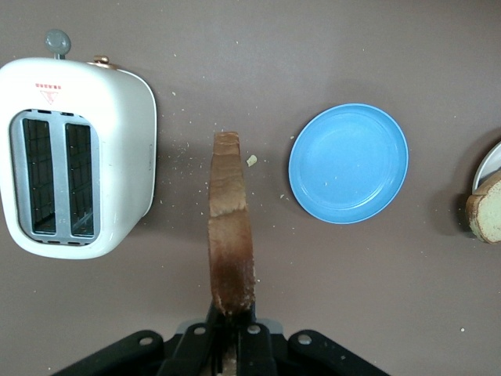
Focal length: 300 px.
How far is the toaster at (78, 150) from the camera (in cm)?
32.8
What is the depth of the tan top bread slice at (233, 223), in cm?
13.2
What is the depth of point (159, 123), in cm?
47.1
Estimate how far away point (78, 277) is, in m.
0.535
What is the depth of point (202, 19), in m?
0.435
